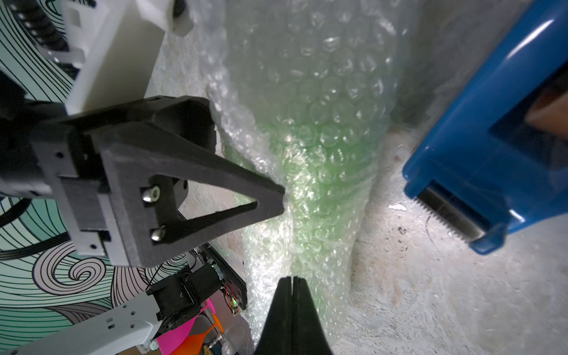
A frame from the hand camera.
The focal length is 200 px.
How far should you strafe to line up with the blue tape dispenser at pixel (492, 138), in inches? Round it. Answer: Right 3in
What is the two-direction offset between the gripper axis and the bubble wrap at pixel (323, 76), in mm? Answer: Right 13mm / up 85mm
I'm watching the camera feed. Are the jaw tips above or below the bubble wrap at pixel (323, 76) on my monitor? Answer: Below
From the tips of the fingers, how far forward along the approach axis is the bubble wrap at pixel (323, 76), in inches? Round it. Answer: 1in
